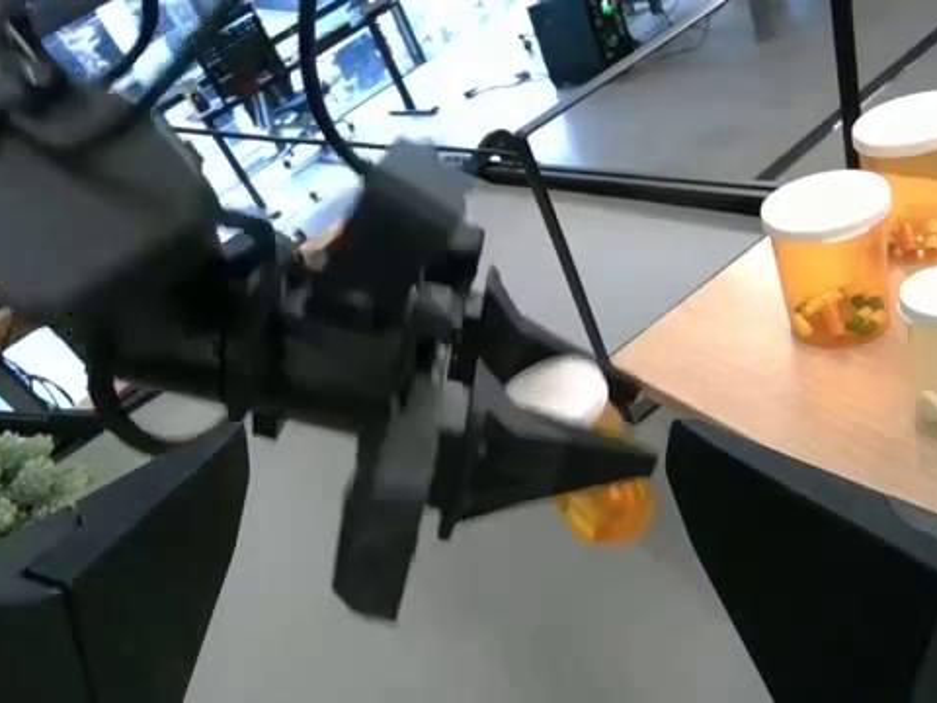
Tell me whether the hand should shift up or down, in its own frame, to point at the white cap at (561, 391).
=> It's down.
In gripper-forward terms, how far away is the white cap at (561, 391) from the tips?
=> About 0.117 metres, forward only.
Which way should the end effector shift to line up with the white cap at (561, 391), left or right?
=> The white cap at (561, 391)? right.
